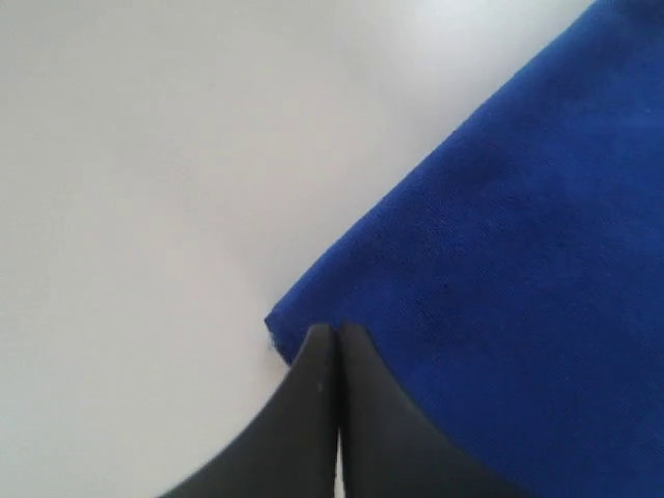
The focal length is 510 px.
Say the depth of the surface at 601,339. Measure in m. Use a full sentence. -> The distance from the camera to the surface at 601,339 is 0.186 metres.
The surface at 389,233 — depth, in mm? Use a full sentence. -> The distance between the lens and the surface at 389,233 is 201 millimetres.
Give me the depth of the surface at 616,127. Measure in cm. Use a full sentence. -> The surface at 616,127 has a depth from the camera of 20.4 centimetres.
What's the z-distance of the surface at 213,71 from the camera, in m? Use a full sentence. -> Seen from the camera, the surface at 213,71 lies at a depth of 0.251 metres.
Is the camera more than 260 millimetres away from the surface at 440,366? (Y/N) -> N.
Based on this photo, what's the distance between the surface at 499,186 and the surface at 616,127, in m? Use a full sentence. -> In the real scene, the surface at 499,186 and the surface at 616,127 are separated by 0.052 metres, point to point.
